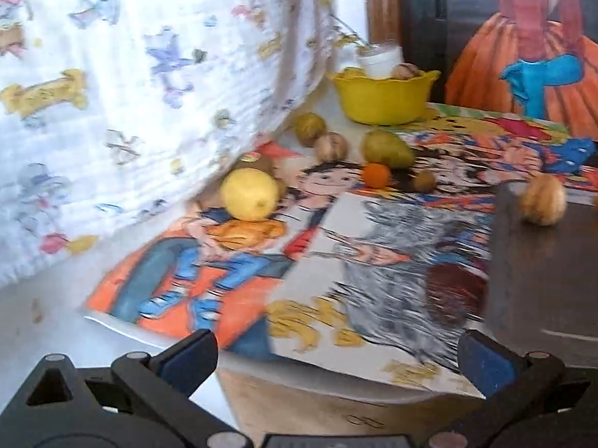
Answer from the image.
Work out how far the yellow fruit located at (251,194) is from the camera's viewpoint.
a) 358 mm
b) 164 mm
a
Give your best guess for how wide the yellow fruit located at (251,194) is.
a) 60 mm
b) 29 mm
c) 124 mm
d) 14 mm
a
How far into the scene is the brown fruit located at (541,201), counting from the camera?
a) 81 mm
b) 165 mm
c) 336 mm
d) 40 mm
c
